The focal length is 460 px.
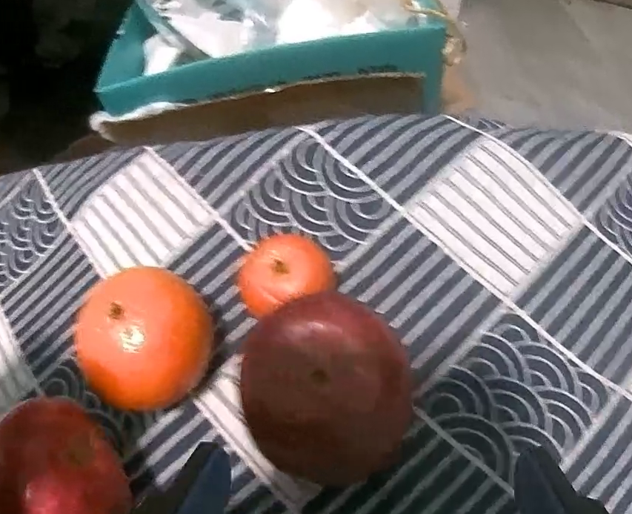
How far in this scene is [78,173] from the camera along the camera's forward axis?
0.943ft

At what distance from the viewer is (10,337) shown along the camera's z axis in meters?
0.242

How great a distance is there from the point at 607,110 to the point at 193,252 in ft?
3.295

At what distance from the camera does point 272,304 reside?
198 millimetres

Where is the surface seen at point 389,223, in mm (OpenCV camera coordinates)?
(39, -18, 246)

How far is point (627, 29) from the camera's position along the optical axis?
110.2 centimetres

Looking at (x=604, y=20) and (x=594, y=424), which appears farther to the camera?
(x=604, y=20)

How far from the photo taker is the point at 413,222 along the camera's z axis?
0.244m

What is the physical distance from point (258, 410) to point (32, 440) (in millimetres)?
93

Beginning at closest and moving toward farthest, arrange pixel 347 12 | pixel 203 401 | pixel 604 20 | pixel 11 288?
pixel 203 401, pixel 11 288, pixel 347 12, pixel 604 20

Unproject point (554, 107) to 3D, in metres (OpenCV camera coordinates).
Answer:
(0.500, -0.345, 0.863)

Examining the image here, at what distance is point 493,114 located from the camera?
85.5 centimetres

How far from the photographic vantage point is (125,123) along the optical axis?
0.444m

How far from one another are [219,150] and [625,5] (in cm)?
173.2

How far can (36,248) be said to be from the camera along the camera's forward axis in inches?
10.81

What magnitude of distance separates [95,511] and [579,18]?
1593 millimetres

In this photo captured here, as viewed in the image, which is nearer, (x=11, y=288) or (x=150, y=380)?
(x=150, y=380)

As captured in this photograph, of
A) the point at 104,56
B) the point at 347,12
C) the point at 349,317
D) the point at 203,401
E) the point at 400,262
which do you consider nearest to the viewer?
the point at 349,317

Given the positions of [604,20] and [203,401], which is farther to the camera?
[604,20]

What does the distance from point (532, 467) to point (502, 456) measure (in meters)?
0.101

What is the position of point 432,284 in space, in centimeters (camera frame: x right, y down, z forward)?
(5.9, 1.3, 22.9)

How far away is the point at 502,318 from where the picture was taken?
0.214m

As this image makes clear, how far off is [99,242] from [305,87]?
259mm
